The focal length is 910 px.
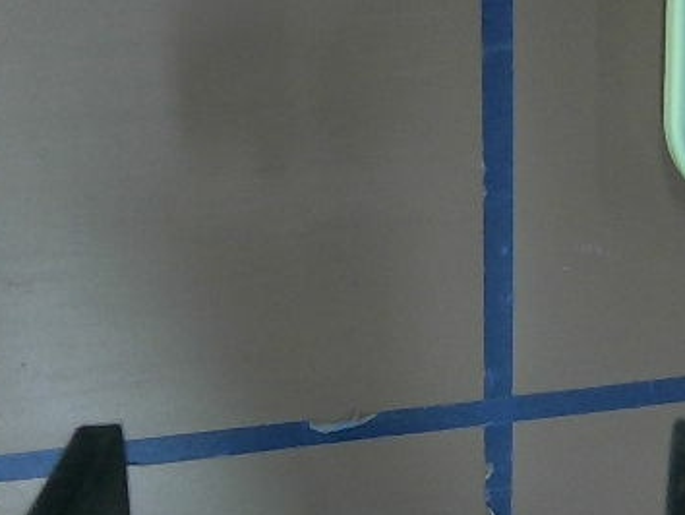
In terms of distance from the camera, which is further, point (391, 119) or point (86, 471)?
point (391, 119)

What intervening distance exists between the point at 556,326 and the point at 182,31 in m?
0.151

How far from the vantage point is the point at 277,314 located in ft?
0.939

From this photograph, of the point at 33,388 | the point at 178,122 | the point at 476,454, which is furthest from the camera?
the point at 476,454

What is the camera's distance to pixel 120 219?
0.885 ft

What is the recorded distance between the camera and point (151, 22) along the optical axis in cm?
25.2

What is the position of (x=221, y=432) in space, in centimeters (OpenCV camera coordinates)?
(-3.9, 5.7, 29.7)

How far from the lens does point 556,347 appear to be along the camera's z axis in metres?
0.302

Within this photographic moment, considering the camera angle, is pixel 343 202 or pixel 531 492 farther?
pixel 531 492

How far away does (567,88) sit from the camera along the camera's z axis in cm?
27.3

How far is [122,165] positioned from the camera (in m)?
0.265

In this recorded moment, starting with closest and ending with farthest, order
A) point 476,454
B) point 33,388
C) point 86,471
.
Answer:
point 86,471 < point 33,388 < point 476,454

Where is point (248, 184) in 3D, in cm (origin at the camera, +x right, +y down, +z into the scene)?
(-2.8, -2.2, 27.1)

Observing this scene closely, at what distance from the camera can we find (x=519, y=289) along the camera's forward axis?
11.57 inches

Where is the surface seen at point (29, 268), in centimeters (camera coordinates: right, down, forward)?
(-9.4, 0.3, 27.1)

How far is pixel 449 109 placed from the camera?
0.271 metres

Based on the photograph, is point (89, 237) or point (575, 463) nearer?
point (89, 237)

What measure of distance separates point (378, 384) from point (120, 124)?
117mm

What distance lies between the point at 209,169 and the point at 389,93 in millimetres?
58

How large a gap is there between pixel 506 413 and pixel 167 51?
16.2 cm

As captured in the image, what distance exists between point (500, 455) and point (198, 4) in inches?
7.05

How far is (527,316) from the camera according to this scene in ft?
0.976

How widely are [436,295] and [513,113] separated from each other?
0.062m
